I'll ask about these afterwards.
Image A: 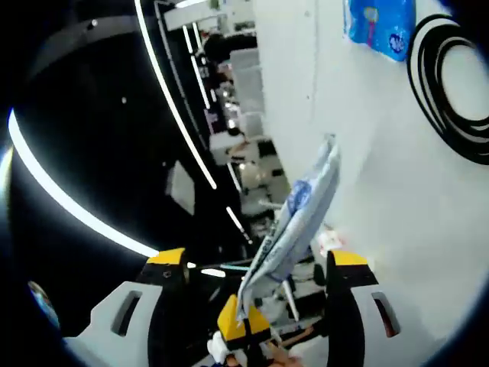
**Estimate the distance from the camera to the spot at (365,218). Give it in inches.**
Its depth is about 9 in.

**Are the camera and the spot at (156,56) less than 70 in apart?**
no

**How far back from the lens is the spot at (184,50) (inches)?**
Looks like 148 in.

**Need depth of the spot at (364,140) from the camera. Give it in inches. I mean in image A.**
I'd say 7 in.

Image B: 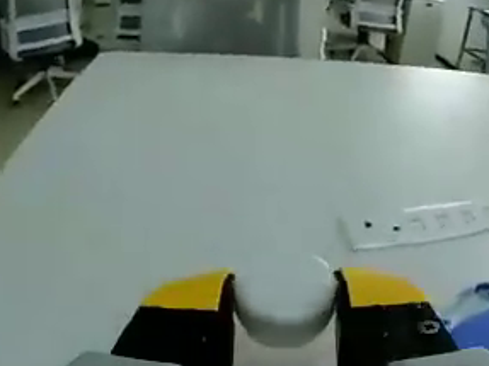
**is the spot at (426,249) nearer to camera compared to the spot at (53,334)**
no

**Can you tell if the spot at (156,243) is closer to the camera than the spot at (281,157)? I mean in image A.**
no

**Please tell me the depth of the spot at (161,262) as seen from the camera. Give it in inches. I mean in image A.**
The spot at (161,262) sits about 3 in away.

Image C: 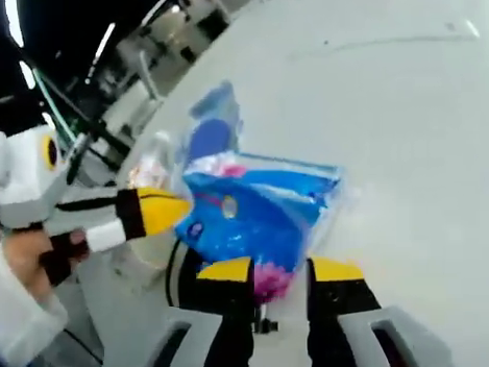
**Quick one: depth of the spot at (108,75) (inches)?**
Roughly 139 in.

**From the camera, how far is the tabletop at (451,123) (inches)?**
I'd say 5 in.

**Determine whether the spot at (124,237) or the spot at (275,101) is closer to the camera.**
The spot at (124,237) is the nearer one.

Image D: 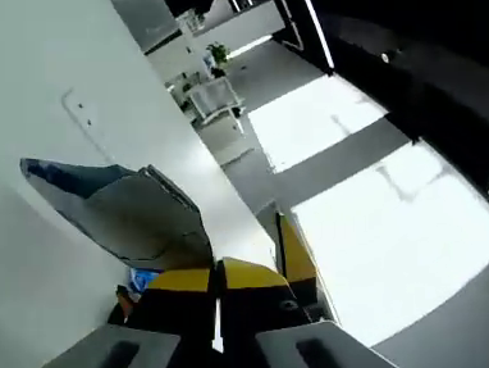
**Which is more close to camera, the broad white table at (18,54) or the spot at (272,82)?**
Going with the broad white table at (18,54).

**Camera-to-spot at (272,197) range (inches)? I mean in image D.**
That's 70 in.

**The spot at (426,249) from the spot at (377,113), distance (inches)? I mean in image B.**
Straight line: 13 in.

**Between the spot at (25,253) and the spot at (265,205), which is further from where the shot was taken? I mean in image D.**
Farther: the spot at (265,205)

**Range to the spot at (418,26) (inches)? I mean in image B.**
It's 110 in away.

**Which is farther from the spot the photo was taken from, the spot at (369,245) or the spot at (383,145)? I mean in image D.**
Farther: the spot at (383,145)

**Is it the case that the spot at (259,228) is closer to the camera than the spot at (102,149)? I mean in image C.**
yes

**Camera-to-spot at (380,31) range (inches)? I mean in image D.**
Approximately 100 in.

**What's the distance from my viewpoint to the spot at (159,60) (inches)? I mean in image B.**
Its depth is about 31 in.

